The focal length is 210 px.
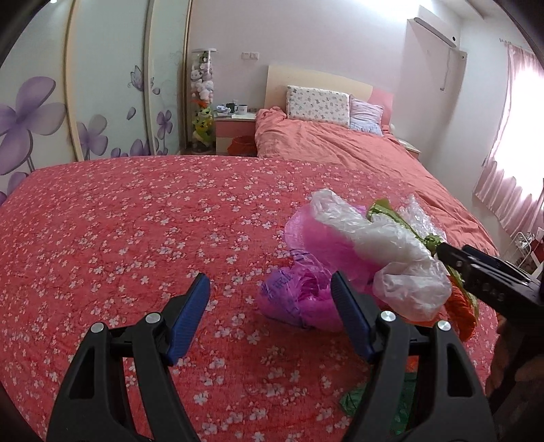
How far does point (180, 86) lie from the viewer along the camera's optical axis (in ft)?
5.50

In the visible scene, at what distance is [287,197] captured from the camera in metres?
0.32

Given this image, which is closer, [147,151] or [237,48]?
[147,151]

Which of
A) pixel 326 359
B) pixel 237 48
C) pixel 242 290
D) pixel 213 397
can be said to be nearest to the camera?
pixel 213 397

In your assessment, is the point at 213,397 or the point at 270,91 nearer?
the point at 213,397

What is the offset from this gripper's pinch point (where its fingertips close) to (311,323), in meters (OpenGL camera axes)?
(0.030, -0.040, -0.008)

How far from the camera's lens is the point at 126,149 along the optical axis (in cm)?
107.7

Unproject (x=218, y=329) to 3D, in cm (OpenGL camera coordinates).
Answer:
(-4.4, -9.0, -15.5)

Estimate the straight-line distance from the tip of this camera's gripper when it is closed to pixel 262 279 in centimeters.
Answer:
7.4

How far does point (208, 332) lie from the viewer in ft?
0.50

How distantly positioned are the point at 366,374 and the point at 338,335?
1.85 inches

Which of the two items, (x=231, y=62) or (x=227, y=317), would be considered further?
(x=231, y=62)

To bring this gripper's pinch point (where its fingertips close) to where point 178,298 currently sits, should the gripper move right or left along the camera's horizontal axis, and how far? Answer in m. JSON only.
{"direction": "left", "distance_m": 0.042}

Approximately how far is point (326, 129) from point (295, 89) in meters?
0.54

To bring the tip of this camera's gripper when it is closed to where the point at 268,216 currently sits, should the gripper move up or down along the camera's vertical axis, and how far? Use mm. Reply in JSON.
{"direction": "up", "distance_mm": 42}

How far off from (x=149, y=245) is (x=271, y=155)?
104.9cm

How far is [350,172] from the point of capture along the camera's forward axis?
0.43 m

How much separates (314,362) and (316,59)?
2438mm

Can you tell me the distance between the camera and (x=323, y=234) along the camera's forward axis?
178mm

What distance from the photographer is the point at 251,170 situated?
1.237ft

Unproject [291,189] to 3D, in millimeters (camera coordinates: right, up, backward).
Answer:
(33, 52, -340)

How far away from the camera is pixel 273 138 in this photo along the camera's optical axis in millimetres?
1359

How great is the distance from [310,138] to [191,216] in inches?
53.58

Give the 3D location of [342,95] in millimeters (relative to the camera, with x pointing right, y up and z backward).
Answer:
(730, 1305, -1795)

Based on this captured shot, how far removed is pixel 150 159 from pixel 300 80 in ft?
6.53

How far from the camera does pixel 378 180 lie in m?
0.42

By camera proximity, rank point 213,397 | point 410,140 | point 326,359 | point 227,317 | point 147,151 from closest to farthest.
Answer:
point 213,397, point 326,359, point 227,317, point 147,151, point 410,140
